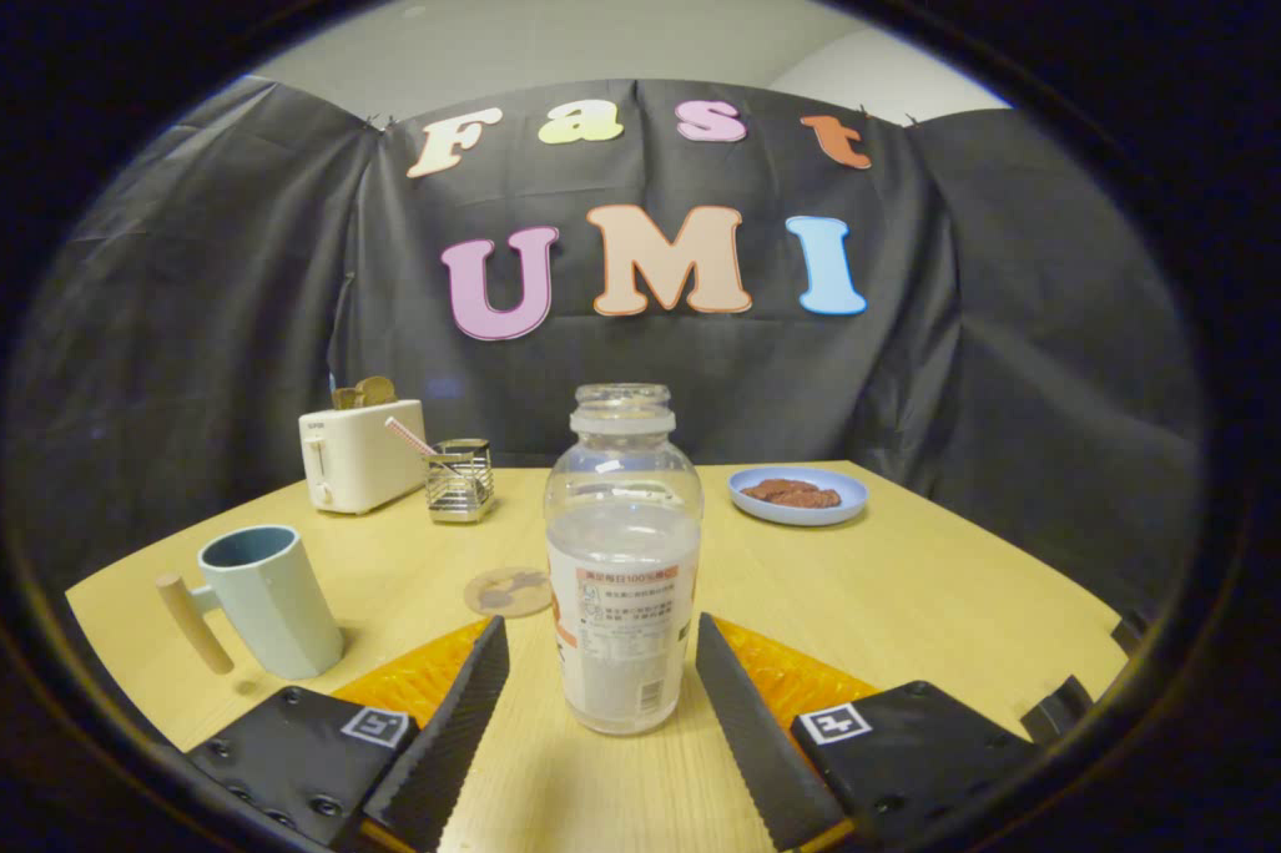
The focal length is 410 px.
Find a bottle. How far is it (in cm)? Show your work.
Position in the image: (624, 496)
Endpoints: (550, 559), (696, 559)
Apparent span = 696 − 550 = 146 px
Real span ≈ 5.0 cm
Distance from the camera = focal length × real span ÷ apparent span = 410 × 5.0 ÷ 146 = 14.0 cm
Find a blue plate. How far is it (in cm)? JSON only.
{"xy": [830, 481], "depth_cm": 53.9}
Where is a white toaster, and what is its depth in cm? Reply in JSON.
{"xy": [363, 463], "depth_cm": 49.2}
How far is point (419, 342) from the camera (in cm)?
89.9
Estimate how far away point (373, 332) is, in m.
0.911
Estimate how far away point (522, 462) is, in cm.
93.4
